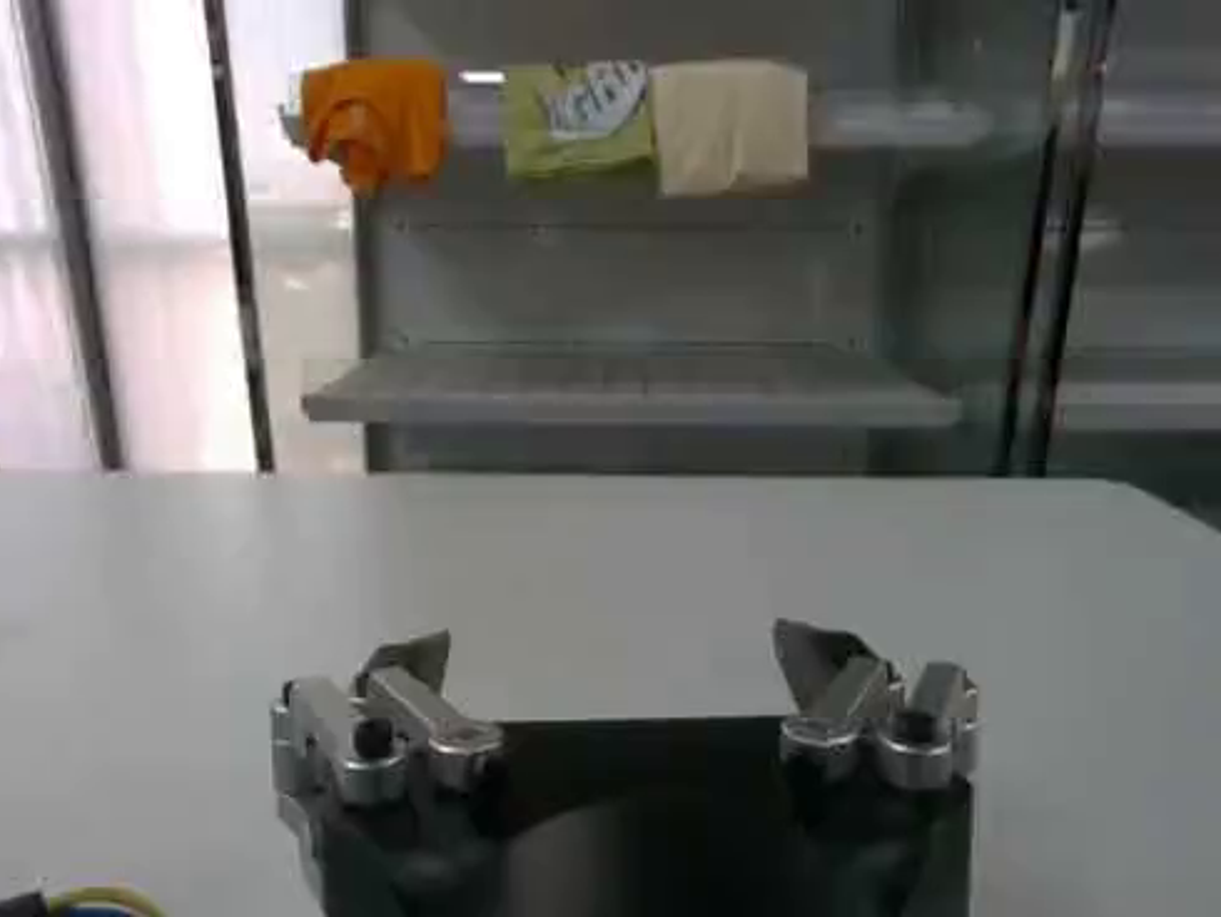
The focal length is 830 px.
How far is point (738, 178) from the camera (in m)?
1.032
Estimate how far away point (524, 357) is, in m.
1.355
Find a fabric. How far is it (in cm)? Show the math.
Location: (728, 103)
Edges: (657, 131), (806, 121)
Span in the image = √((806 − 657)² + (131 − 121)²) = 149 px
Actual span ≈ 18.5 cm
Depth = focal length × actual span ÷ span in the image = 830 × 18.5 ÷ 149 = 103.1 cm
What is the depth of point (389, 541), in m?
0.479
